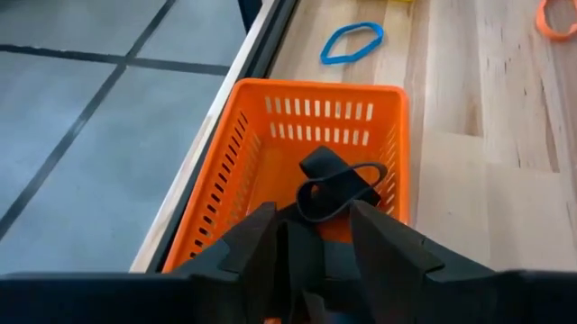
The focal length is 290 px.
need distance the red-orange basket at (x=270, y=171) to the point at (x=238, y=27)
178.6 cm

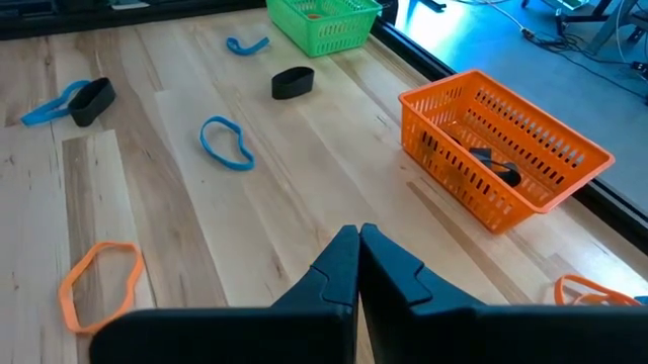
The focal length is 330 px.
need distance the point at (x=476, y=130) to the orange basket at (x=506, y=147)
3.7 cm

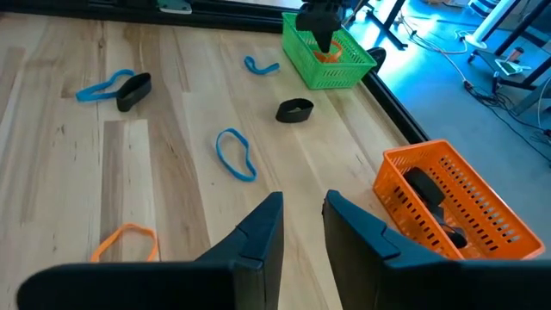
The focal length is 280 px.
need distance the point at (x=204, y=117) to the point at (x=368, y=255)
31.9 cm

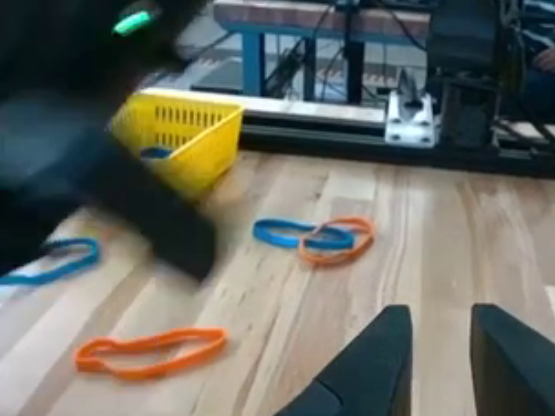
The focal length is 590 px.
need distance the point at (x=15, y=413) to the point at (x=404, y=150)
40.7 cm

